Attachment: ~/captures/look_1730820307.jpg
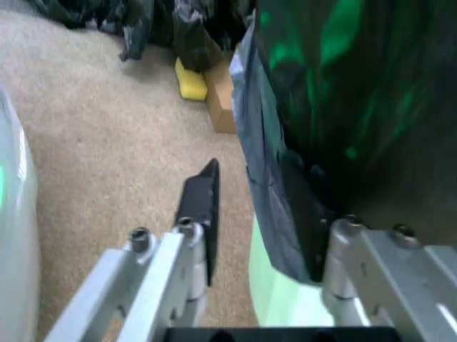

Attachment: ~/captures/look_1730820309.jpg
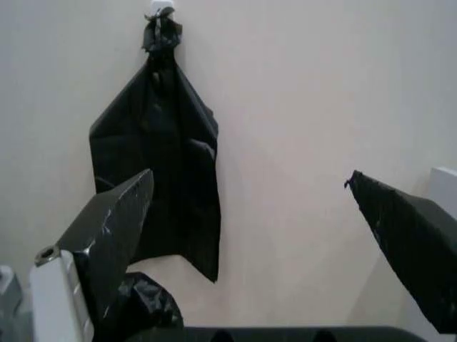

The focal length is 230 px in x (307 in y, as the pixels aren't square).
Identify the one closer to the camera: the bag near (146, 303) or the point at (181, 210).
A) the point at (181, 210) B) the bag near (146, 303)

B

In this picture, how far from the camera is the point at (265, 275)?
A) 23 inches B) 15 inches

A

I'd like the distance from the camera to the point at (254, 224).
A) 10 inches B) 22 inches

B

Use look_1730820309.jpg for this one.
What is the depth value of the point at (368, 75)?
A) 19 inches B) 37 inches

A

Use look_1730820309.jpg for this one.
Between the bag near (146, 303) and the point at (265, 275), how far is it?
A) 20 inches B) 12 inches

B

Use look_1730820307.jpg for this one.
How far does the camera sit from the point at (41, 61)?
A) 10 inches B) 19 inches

B

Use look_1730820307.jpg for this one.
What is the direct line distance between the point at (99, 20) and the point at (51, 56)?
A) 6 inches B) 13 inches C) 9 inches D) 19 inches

A

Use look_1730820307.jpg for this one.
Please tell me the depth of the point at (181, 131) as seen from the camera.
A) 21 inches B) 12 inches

A

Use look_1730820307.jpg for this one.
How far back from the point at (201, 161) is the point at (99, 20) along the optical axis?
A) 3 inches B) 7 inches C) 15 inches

A

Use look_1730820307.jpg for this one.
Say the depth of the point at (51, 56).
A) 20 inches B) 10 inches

A

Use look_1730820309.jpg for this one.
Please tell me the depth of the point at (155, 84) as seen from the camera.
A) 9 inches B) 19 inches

B

